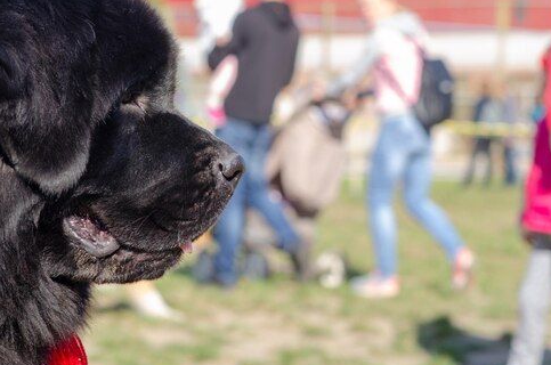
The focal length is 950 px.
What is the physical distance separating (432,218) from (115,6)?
5151 mm

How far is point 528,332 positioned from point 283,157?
301 centimetres

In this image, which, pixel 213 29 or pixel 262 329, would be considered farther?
pixel 213 29

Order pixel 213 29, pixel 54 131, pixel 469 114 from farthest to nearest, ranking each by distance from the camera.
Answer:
pixel 469 114 → pixel 213 29 → pixel 54 131

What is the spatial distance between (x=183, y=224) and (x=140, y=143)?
0.76ft

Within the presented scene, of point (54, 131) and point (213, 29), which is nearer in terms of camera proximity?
point (54, 131)

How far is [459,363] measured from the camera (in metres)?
5.24

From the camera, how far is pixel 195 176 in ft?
7.15

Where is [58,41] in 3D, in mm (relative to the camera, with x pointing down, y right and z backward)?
(-278, -428, -1858)

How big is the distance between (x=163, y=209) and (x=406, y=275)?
5.68 metres

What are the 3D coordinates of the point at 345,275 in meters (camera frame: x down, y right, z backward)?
(0.74, 0.55, -7.60)

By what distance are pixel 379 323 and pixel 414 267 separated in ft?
6.45

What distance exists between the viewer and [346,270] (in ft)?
25.6

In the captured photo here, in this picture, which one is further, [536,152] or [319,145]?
[319,145]

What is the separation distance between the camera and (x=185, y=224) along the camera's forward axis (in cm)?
219

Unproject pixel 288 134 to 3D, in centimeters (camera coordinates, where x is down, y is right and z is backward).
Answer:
(-37, 10, -722)

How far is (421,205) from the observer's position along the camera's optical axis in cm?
698

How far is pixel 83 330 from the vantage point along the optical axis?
2165mm

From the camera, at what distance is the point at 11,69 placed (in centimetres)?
174

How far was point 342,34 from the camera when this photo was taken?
20038mm

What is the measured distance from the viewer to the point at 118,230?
82.5 inches

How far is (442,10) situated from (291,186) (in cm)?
1501

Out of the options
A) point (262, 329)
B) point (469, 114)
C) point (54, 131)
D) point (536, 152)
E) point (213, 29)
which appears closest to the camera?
point (54, 131)
